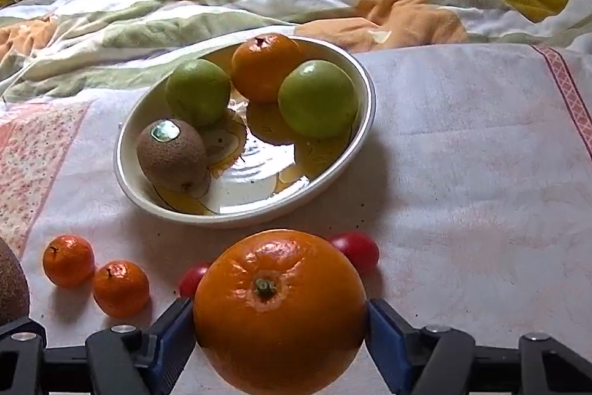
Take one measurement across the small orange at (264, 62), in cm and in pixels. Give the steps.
True size ~ 5.8 cm
Edges: (243, 95), (282, 35)
Size in the image = sqrt((282 - 243)**2 + (95 - 35)**2) = 72 px
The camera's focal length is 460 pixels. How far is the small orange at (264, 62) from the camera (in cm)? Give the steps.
Distance from the camera = focal length * true size / size in the image = 460 * 5.8 / 72 = 37.1 cm
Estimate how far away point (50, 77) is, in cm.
91.4
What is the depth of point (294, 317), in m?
0.117
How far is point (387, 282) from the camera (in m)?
0.260
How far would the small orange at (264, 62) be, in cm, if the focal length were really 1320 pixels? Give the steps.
Distance from the camera = focal length * true size / size in the image = 1320 * 5.8 / 72 = 106.3 cm
